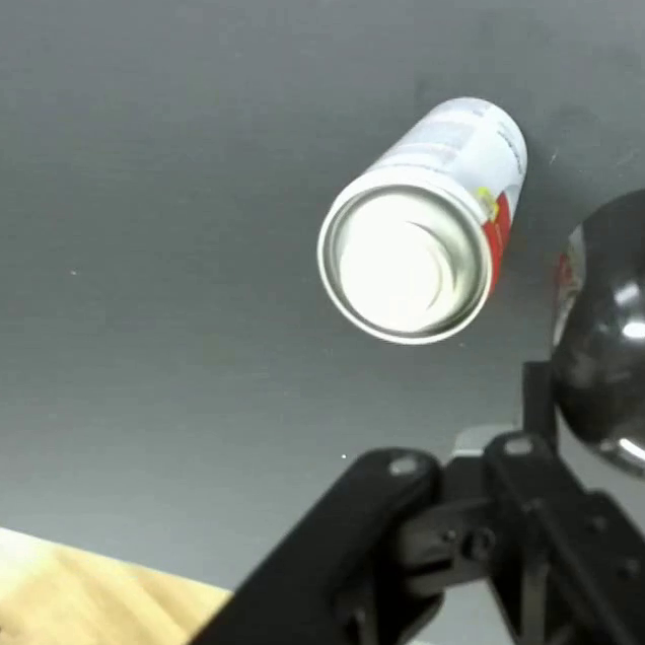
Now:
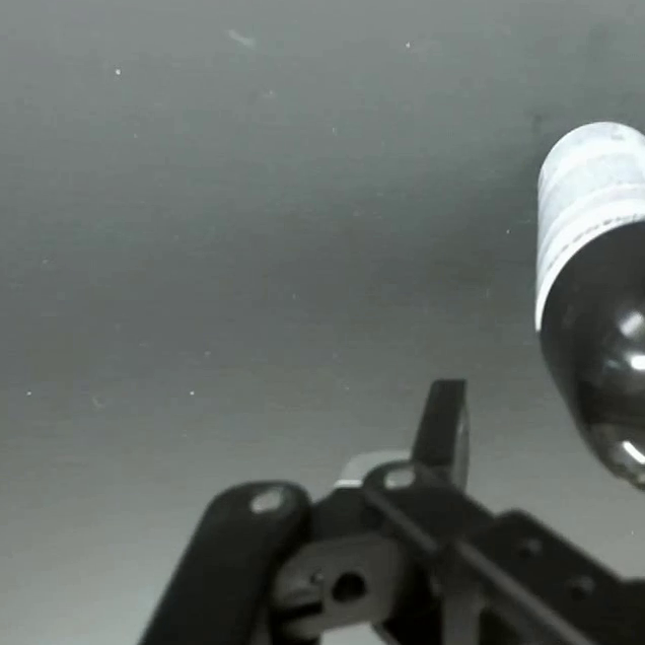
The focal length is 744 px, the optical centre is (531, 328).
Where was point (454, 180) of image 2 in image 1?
[340, 125]
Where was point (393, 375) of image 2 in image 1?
[261, 294]
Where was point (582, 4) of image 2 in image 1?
out of view
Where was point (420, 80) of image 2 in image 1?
[320, 29]
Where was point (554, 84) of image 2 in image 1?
[439, 58]
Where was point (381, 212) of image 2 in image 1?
[270, 141]
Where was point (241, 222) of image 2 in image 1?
[141, 124]
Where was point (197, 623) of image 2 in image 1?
on the gripper
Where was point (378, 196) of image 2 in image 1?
[269, 126]
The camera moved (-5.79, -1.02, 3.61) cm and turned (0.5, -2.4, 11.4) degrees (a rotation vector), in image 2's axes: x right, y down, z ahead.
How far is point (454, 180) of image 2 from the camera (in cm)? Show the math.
Same point in image 1: (340, 125)
Lens distortion: small
Without the rotation = (340, 125) rotated by (-0.5, 2.4, -11.4) degrees = (338, 172)
Shift in x = 338 - 454 = -116 px
Pixels from centre = 338 - 531 = -193 px
Depth = (focal length × move right - pixels from centre × move ahead) / shift = (744 × (-5.79) - (-193) × 3.61) / (-116) = (-4307.76 - (-696.73)) / (-116) = -3611.03 / (-116) = 31.1 cm
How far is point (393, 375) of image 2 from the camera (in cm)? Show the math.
Same point in image 1: (261, 294)
Lens distortion: small
Without the rotation = (261, 294) rotated by (-0.5, 2.4, -11.4) degrees = (295, 351)
Shift in x = 295 - 393 = -98 px
Pixels from centre = 295 - 531 = -236 px
Depth = (focal length × move right - pixels from centre × move ahead) / shift = (744 × (-5.79) - (-236) × 3.61) / (-98) = (-4307.76 - (-851.96)) / (-98) = -3455.8 / (-98) = 35.3 cm
